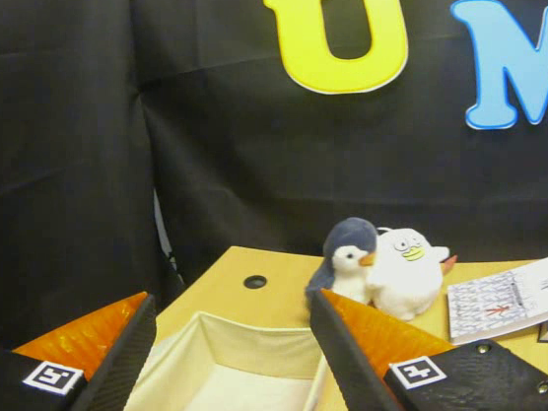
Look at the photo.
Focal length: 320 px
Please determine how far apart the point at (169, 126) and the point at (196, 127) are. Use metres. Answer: 0.104 meters.
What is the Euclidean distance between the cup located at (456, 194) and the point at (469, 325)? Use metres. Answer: I can't spot any cup.
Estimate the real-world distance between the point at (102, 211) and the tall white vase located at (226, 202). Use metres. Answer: I can't spot any tall white vase.
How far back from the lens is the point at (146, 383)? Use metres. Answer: 0.307 meters.
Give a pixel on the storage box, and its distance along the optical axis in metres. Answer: (229, 395), 0.429 meters
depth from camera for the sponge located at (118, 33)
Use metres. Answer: I can't see the sponge here.
